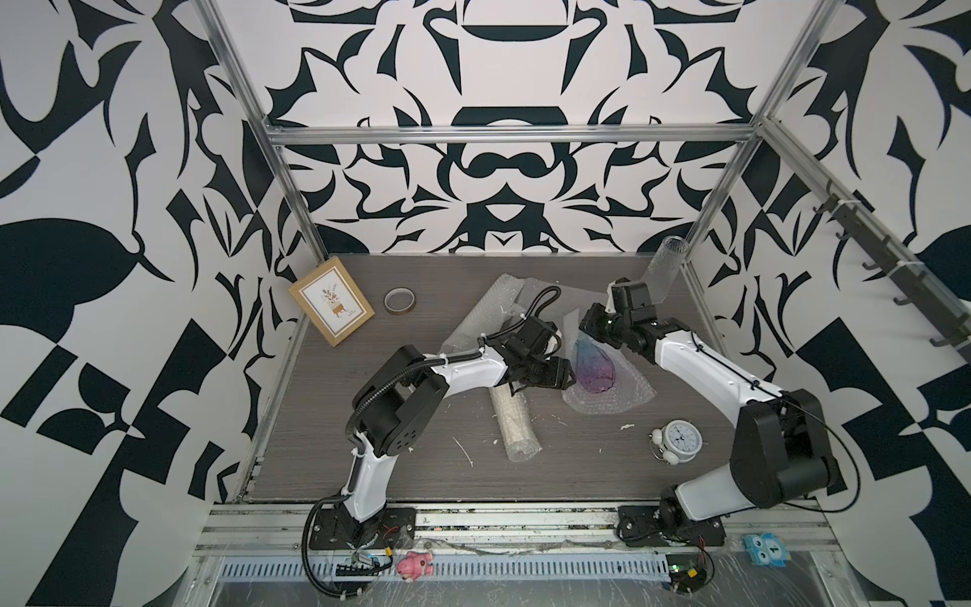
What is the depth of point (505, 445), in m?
0.816
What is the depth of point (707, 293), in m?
1.181
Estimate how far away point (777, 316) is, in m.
0.884
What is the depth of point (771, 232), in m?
0.905
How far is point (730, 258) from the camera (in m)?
1.053
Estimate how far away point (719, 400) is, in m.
0.518
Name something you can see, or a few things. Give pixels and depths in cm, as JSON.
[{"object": "white alarm clock", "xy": [679, 441], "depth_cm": 82.6}]
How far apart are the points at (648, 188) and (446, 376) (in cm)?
85.8
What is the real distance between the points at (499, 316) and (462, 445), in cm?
33.0
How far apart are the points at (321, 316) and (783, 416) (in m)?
0.943
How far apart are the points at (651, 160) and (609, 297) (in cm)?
38.8
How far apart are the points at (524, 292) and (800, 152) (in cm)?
69.3
